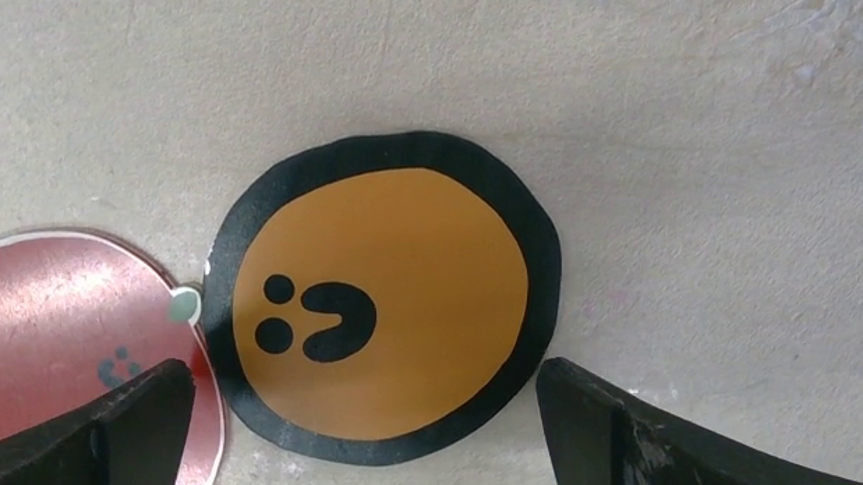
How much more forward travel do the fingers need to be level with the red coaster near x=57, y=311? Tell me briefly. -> The red coaster: 16mm.
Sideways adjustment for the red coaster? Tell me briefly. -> 80mm to the left or so.
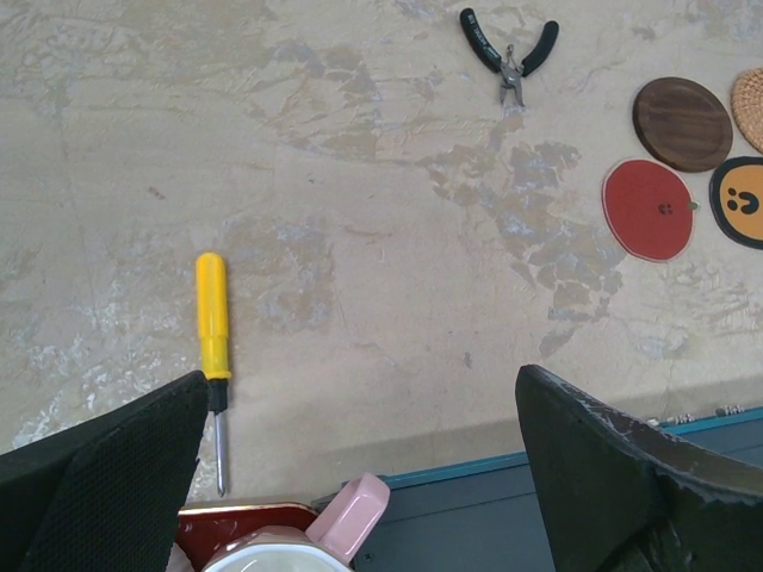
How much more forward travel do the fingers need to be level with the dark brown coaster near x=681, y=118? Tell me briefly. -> The dark brown coaster near x=681, y=118: 314mm.
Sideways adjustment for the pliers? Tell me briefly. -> 93mm to the right or so.
